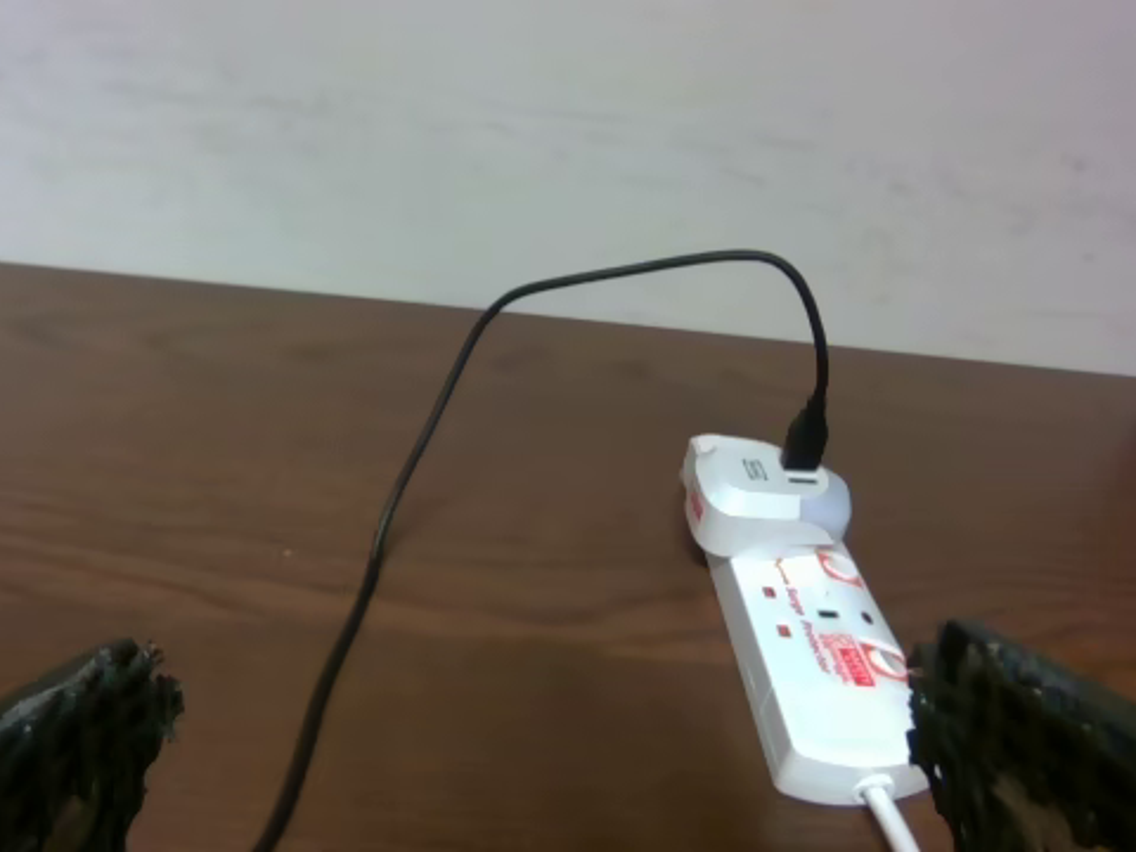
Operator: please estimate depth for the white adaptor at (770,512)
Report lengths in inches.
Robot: It's about 12.9 in away.
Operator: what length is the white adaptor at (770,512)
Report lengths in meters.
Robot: It's about 0.156 m long.
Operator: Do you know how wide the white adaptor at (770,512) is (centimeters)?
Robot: That'd be about 6.3 cm.
